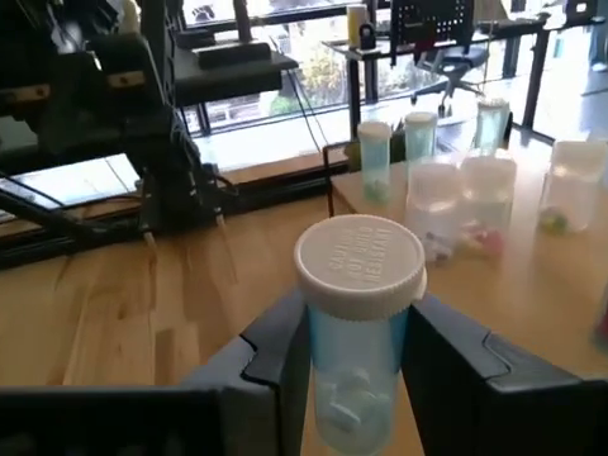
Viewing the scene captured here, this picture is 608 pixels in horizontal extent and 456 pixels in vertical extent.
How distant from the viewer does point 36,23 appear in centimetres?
29.8

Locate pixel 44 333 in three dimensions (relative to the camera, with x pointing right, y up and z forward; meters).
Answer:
(-0.293, -0.120, 0.468)

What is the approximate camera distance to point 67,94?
1.027 ft

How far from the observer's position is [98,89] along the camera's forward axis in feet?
1.053

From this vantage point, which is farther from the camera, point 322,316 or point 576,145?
point 576,145

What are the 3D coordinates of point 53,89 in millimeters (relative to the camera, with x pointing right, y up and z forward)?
(-187, 104, 310)

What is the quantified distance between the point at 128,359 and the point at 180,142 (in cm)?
30.4

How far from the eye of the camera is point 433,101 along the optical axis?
3.606 metres

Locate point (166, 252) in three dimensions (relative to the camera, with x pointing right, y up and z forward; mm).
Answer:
(-193, -35, 584)

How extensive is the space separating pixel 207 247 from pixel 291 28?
3.301m

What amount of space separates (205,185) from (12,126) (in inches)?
13.32

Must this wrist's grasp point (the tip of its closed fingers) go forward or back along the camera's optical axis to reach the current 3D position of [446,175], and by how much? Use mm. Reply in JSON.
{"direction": "forward", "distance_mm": 128}

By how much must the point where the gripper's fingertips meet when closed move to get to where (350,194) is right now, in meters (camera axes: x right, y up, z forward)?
(0.027, 0.048, 0.253)

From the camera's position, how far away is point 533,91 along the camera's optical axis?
9.618 feet

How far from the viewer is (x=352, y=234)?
0.300 ft

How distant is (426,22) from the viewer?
211.8 cm

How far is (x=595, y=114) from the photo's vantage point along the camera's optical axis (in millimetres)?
3081

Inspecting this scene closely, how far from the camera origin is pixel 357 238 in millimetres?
90

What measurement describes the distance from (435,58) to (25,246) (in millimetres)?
3520

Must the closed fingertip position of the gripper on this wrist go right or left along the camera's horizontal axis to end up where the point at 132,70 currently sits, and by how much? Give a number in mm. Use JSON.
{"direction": "left", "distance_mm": 147}

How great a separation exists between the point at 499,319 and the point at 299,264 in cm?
17.7

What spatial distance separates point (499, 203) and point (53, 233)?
0.624 metres

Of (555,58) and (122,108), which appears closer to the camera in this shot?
(122,108)

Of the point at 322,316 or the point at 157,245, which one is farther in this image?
the point at 157,245

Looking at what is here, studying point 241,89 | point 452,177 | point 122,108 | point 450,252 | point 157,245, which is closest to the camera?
point 452,177

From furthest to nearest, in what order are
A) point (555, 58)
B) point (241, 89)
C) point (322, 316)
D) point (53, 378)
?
1. point (555, 58)
2. point (241, 89)
3. point (53, 378)
4. point (322, 316)

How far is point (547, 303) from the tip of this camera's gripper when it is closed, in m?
0.175
